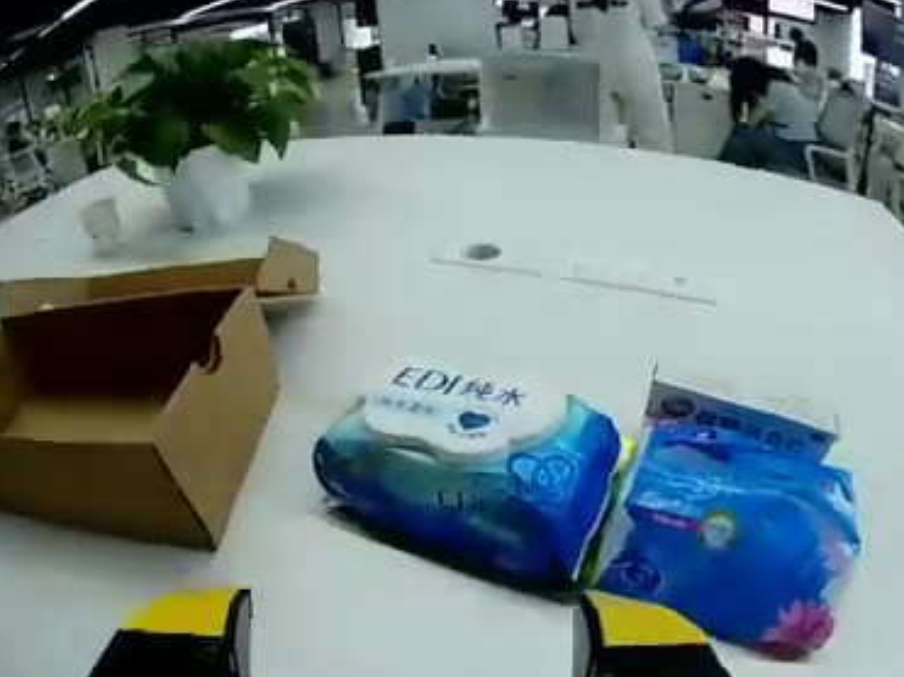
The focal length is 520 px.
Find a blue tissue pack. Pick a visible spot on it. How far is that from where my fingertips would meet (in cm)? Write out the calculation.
Where the fingertips would meet: at (454, 569), depth ≈ 12.8 cm
Blue tissue pack: at (478, 473), depth ≈ 22.6 cm
Ahead = object depth − fingertip depth = 22.6 − 12.8 = 9.8 cm
Right of the fingertips ≈ 1.9 cm
Down from the fingertips ≈ -0.4 cm
Straight-line distance = √(ahead² + right² + down²) = √(9.8² + 1.9² + (-0.4)²) = 10.0 cm
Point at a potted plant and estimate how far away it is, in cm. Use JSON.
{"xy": [193, 110], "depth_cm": 60.0}
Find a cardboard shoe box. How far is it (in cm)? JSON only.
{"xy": [110, 412], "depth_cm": 38.0}
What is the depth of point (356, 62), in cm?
486.7
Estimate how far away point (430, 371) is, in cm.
28.6
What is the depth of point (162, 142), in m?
0.559
